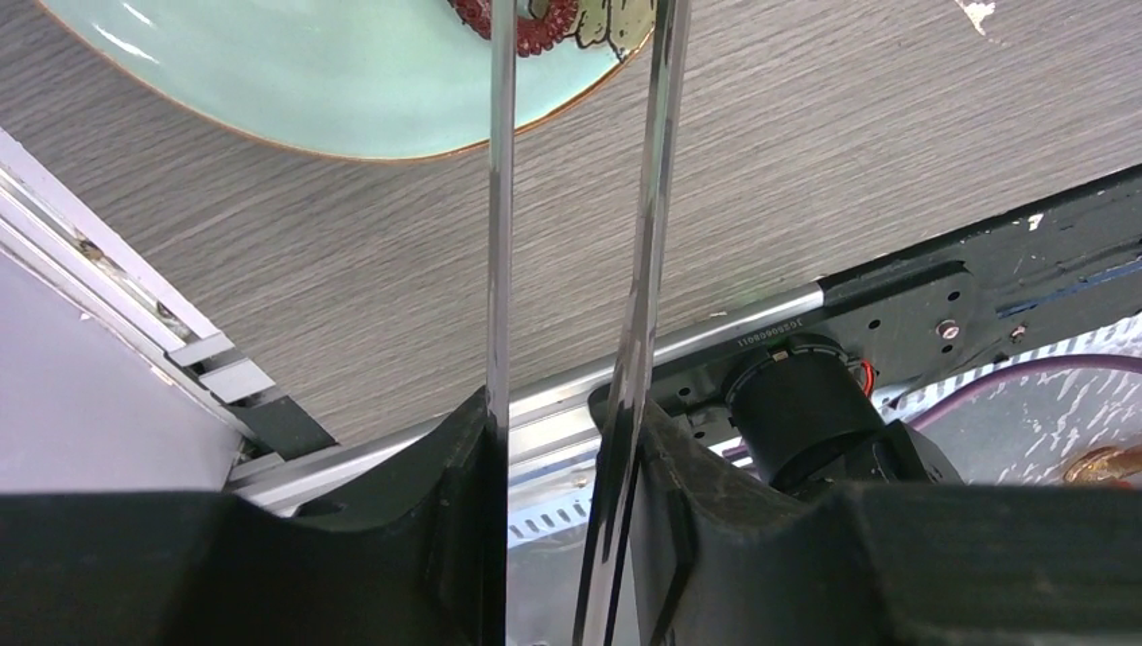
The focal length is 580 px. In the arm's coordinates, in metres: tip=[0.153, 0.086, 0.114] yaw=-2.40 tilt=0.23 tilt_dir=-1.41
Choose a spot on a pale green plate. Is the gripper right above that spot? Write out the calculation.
Pale green plate: at (334, 77)
Spot straight below the gripper: (529, 204)
Offset right in the picture ≈ -0.058 m
Offset up in the picture ≈ 0.057 m
Picture right, in the arm's axes = (cos(yaw), sin(yaw)) = (cos(-2.40), sin(-2.40)) = (-0.737, -0.675)
Picture up, in the arm's axes = (-sin(yaw), cos(yaw)) = (0.675, -0.737)
Move = offset right × picture right + offset up × picture up = -0.058 × (-0.737, -0.675) + 0.057 × (0.675, -0.737) = (0.081, -0.003) m
Target = tip + move = (0.153, 0.086) + (0.081, -0.003) = (0.234, 0.083) m
Length of the move = √(0.081² + (-0.003)²) = 0.081 m
Lined up (within 0.02 m)? 0.081 ≥ 0.02, so no
